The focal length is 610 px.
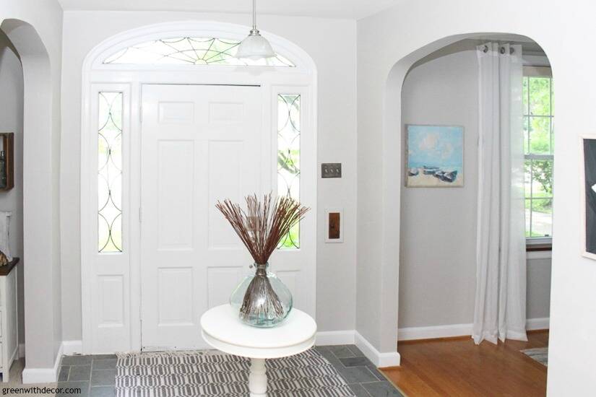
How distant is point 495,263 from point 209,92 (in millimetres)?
2590

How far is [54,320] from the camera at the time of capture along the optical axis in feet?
13.4

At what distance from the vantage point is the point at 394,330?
432 centimetres

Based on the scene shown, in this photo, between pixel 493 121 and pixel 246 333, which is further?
pixel 493 121

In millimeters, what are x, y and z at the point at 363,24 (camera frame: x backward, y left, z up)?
(-4582, -492, 1301)

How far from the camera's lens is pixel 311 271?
473 cm

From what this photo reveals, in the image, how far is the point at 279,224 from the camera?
305 cm

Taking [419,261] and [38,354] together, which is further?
[419,261]

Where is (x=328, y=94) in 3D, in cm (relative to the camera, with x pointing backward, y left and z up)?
(-468, -23, 80)

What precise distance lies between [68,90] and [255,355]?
8.38ft

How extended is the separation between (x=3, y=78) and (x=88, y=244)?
131 centimetres

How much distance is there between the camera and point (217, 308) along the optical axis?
11.2 ft

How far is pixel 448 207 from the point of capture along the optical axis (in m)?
4.90

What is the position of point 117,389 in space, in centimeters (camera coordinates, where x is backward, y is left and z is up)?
(-387, 114, -121)

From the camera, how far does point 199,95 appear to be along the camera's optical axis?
454 cm

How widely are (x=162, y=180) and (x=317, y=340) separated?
171 centimetres

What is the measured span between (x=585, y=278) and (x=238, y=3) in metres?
2.87

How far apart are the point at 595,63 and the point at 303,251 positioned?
9.32ft

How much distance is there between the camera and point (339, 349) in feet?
15.4

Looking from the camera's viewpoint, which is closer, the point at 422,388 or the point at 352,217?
the point at 422,388

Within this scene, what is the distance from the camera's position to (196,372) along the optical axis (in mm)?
4172

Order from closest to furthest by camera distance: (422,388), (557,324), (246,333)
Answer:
(557,324)
(246,333)
(422,388)

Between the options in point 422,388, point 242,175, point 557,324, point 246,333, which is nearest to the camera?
point 557,324
